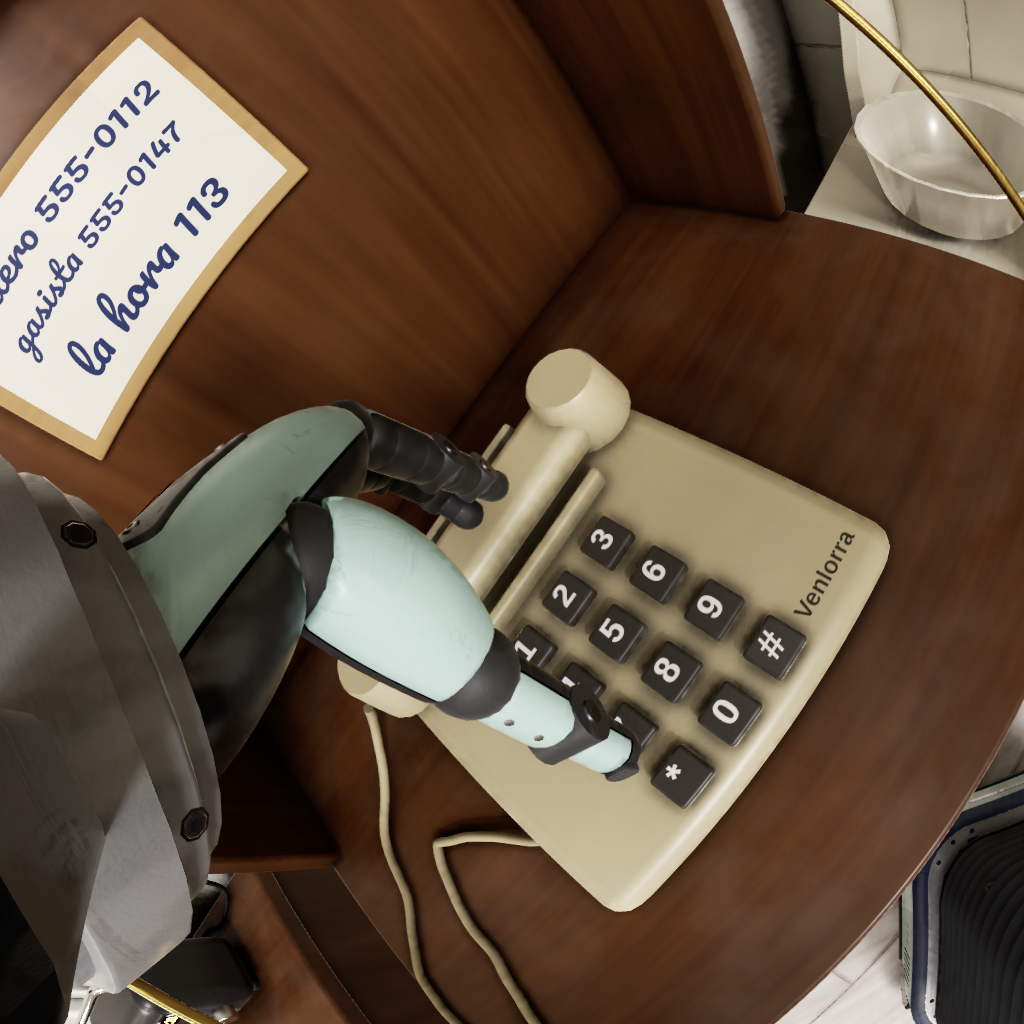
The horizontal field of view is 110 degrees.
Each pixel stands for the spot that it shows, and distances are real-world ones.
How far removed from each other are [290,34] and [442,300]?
20.7 centimetres

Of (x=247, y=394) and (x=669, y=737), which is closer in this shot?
(x=669, y=737)

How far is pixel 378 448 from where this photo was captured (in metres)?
0.123

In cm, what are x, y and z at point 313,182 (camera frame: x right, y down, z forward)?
(-11.3, -18.7, 24.8)

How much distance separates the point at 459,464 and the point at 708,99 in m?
0.312

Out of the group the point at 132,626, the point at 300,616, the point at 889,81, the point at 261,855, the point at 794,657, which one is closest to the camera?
the point at 132,626

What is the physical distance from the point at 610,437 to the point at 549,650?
113 mm

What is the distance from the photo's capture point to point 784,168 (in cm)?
58.6

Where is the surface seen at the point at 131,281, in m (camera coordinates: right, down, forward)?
(-0.194, -0.117, 0.205)

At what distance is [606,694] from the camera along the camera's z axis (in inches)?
8.88

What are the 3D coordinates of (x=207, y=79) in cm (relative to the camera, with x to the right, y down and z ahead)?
(-15.5, -22.0, 17.6)

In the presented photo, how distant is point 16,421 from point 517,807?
0.324 m

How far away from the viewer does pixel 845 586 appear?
18.9 cm

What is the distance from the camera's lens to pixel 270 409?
298 millimetres

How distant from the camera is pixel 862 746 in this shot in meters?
0.189

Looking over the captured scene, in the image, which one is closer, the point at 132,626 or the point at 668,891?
the point at 132,626

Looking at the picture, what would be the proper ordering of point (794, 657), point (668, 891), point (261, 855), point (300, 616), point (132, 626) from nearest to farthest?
1. point (132, 626)
2. point (300, 616)
3. point (794, 657)
4. point (668, 891)
5. point (261, 855)

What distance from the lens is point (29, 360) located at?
0.183 m

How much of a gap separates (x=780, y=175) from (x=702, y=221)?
40.9 centimetres

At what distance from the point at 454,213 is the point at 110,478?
10.72 inches

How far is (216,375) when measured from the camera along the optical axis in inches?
10.45

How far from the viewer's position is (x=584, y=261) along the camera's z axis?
40.7cm

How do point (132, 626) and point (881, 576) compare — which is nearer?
point (132, 626)
